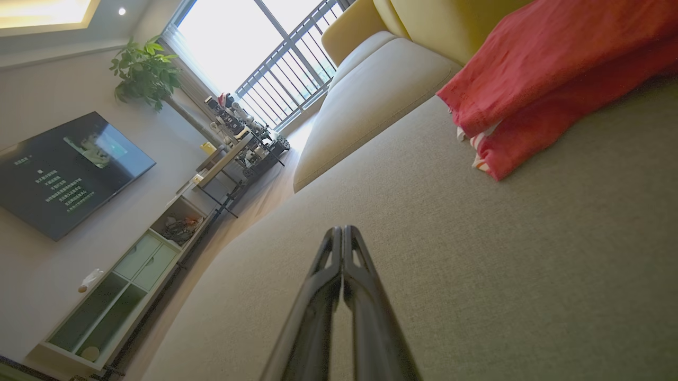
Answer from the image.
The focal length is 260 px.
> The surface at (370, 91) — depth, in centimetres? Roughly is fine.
82cm
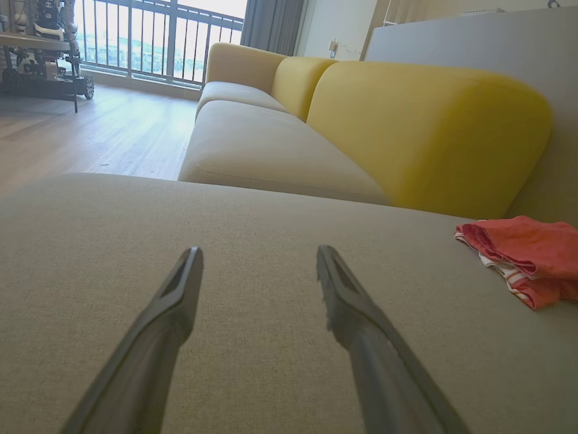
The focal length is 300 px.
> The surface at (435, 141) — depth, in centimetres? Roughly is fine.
78cm
